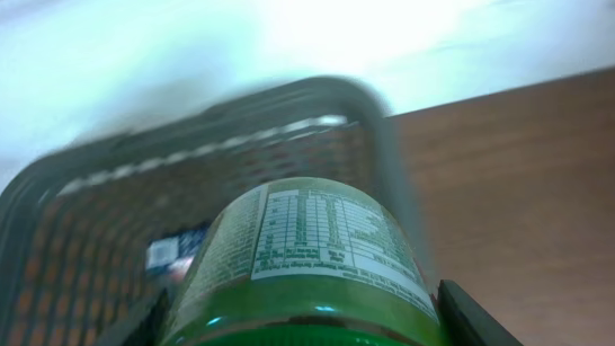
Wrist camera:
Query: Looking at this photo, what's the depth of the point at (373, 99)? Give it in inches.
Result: About 13.2 in.
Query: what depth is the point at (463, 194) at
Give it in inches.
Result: About 21.5 in.
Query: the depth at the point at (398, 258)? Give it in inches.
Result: About 3.4 in.
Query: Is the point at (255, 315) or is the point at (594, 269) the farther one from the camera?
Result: The point at (594, 269).
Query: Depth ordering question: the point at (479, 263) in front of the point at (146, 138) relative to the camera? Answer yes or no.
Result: No.
